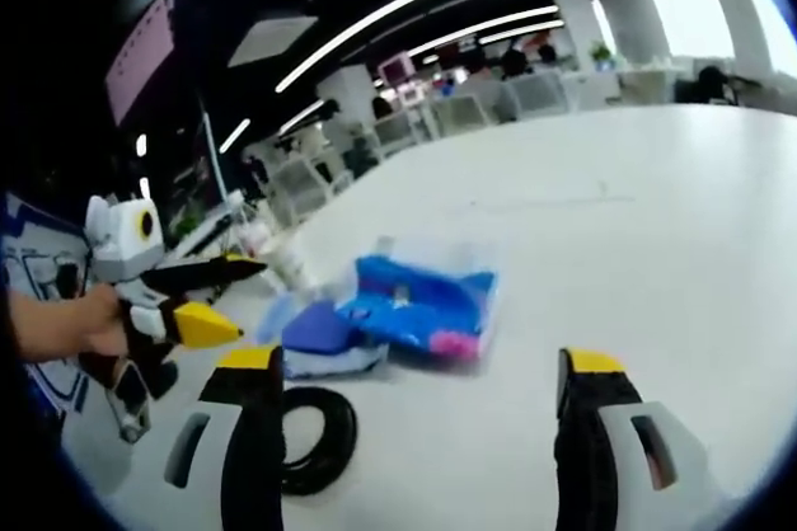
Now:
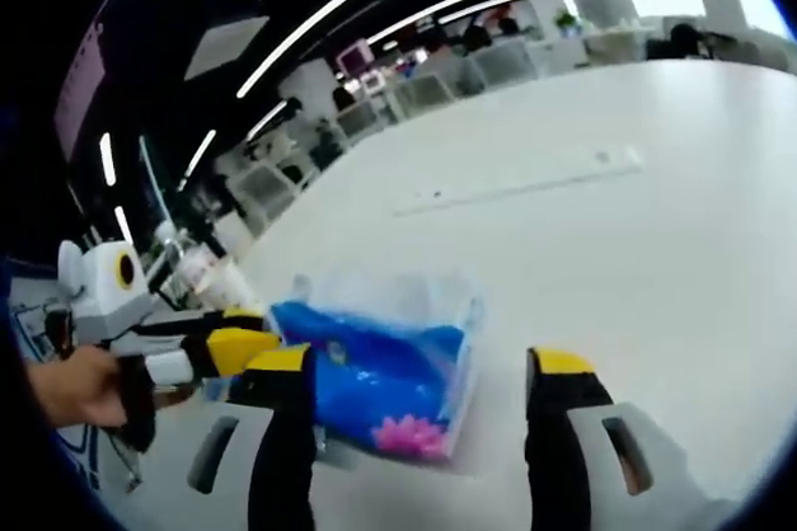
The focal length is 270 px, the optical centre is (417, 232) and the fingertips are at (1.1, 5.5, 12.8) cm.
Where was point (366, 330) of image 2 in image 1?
[424, 276]
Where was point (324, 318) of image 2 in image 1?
[397, 267]
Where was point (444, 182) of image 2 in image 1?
[479, 193]
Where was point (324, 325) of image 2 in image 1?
[397, 272]
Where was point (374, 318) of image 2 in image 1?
[430, 267]
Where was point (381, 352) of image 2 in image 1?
[434, 290]
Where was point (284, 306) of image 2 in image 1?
[367, 259]
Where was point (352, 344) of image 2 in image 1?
[414, 286]
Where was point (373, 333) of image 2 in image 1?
[428, 277]
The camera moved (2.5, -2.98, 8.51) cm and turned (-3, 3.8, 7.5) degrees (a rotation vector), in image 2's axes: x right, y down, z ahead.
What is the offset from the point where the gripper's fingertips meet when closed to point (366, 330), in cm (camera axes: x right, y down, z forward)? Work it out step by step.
Same point in image 1: (424, 276)
Lens distortion: too large to triangulate
Estimated depth ≈ 13.9 cm
Right of the camera ≈ -2.8 cm
Down from the camera ≈ 5.4 cm
Offset = (right, down, depth) - fingertips = (-2.8, 5.4, 13.9) - (1.1, 5.5, 12.8) = (-3.9, -0.1, 1.1) cm
Between the fingers? maybe
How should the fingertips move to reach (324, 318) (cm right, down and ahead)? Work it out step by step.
Same point in image 1: (397, 267)
Lens distortion: too large to triangulate
Estimated depth ≈ 14.8 cm
Right of the camera ≈ -5.5 cm
Down from the camera ≈ 5.1 cm
Offset = (right, down, depth) - fingertips = (-5.5, 5.1, 14.8) - (1.1, 5.5, 12.8) = (-6.6, -0.4, 2.0) cm
Between the fingers? no
